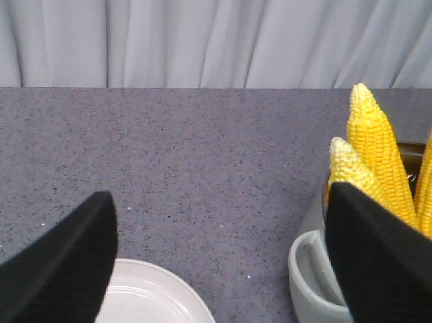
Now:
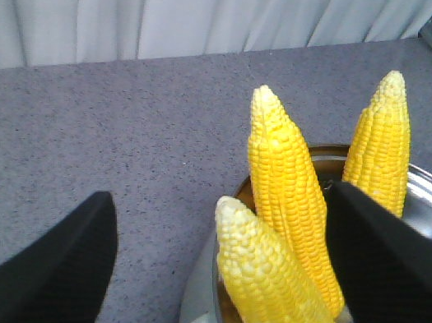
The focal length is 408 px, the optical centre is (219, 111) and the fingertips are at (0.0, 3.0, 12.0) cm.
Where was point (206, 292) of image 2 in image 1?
[316, 216]
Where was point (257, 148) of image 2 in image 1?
[355, 126]
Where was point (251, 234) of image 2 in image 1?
[354, 160]
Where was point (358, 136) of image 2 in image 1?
out of view
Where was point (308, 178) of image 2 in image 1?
[393, 150]
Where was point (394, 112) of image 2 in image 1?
out of view
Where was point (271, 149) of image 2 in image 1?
[365, 126]
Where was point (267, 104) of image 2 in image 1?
[363, 95]
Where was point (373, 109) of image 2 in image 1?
out of view
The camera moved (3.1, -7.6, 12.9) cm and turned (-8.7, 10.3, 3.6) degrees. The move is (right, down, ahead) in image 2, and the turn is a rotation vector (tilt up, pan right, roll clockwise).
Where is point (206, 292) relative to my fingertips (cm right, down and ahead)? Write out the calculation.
Match in image 1: (316, 216)
Lens distortion: small
Without the rotation = (316, 216) rotated by (8.7, -10.3, -3.6) degrees = (243, 146)
Shift in y = 146 − 292 = -146 px
Pixels from centre = 146 − 111 = 35 px
Depth = (focal length × move down − pixels from centre × move ahead) / shift = (408 × (-7.6) − 35 × 12.9) / (-146) = (-3100.8 − 451.5) / (-146) = -3552.3 / (-146) = 24.3 cm
Right of the camera = (x − centre x) × depth / focal length = (206 − 219) × 24.3 / 408 = -0.8 cm
Down from the camera = (y − centre y) × depth / focal length = (292 − 111) × 24.3 / 408 = 10.8 cm
From the fingertips = (right, down, depth) − fingertips = (-0.8, 10.8, 24.3) − (0.0, 3.0, 12.0) = (-0.8, 7.8, 12.3) cm
Would closing now pinch that exact spot? no
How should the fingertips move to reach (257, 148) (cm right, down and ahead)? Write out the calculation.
Match in image 1: (355, 126)
Lens distortion: small
Without the rotation = (355, 126) rotated by (8.7, -10.3, -3.6) degrees = (277, 58)
Shift in y = 58 − 148 = -90 px
Pixels from centre = 58 − 111 = -53 px
Depth = (focal length × move down − pixels from centre × move ahead) / shift = (408 × (-7.6) − (-53) × 12.9) / (-90) = (-3100.8 − (-683.7)) / (-90) = -2417.1 / (-90) = 26.9 cm
Right of the camera = (x − centre x) × depth / focal length = (257 − 219) × 26.9 / 408 = 2.5 cm
Down from the camera = (y − centre y) × depth / focal length = (148 − 111) × 26.9 / 408 = 2.4 cm
From the fingertips = (right, down, depth) − fingertips = (2.5, 2.4, 26.9) − (0.0, 3.0, 12.0) = (2.5, -0.6, 14.9) cm
Would closing now pinch that exact spot? no
